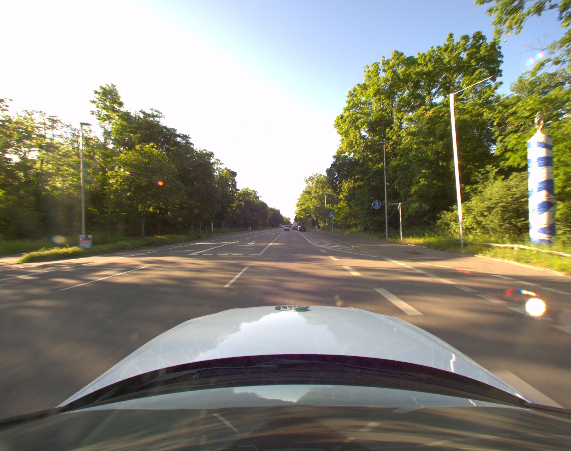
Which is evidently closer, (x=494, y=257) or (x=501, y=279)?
(x=501, y=279)

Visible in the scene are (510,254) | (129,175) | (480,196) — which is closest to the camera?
(510,254)

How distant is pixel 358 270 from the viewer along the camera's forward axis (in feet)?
23.7

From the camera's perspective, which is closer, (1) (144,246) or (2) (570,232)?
(2) (570,232)

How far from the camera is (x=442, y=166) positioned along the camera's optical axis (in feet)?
54.2

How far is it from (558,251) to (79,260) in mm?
21071

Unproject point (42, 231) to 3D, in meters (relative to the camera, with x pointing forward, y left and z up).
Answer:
(22.11, 25.52, -0.79)

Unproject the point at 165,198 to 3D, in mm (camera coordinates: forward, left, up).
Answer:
(18235, 10613, 2194)

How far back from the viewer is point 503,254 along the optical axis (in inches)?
333

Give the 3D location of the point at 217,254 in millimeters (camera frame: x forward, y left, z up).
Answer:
(11684, 3910, -1626)

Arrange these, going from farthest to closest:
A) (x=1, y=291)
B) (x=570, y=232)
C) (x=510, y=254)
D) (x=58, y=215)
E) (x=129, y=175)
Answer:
(x=58, y=215) → (x=129, y=175) → (x=570, y=232) → (x=510, y=254) → (x=1, y=291)

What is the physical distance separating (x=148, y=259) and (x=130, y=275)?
4268 mm

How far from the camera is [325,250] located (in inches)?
519

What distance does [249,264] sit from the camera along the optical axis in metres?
8.61

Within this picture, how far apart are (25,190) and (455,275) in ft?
121

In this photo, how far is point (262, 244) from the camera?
696 inches

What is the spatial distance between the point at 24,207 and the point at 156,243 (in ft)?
51.1

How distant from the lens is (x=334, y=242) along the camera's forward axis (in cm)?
1983

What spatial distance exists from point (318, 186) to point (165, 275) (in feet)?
198

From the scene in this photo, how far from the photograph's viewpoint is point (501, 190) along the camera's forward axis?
456 inches

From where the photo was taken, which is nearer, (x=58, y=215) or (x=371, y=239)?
(x=371, y=239)

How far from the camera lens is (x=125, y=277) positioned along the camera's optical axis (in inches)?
258

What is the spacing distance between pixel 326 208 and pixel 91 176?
41521mm
